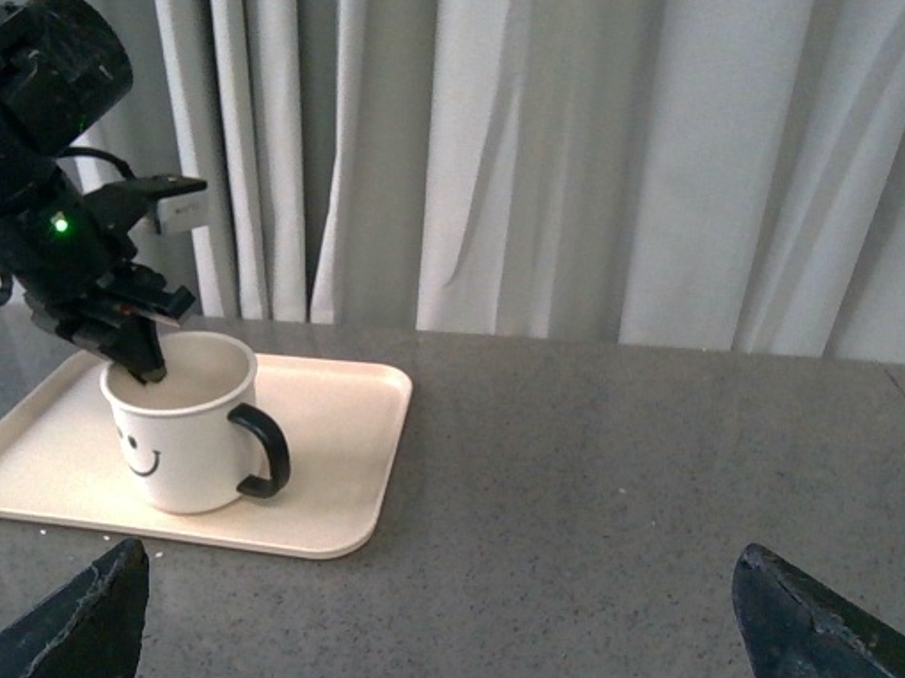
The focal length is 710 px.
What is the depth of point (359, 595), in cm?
40.7
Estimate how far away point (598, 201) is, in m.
0.608
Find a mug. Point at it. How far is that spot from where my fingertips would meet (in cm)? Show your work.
Where the fingertips would meet: at (439, 563), depth: about 10.0 cm
Mug: at (192, 430), depth: about 42.3 cm
Forward = object depth - fingertip depth = 42.3 - 10.0 = 32.3 cm
Right of the fingertips: about -12.2 cm
Down from the fingertips: about -0.7 cm
Total distance = sqrt(forward^2 + right^2 + down^2) = sqrt(32.3^2 + (-12.2)^2 + (-0.7)^2) = 34.5 cm
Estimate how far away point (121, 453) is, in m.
0.524
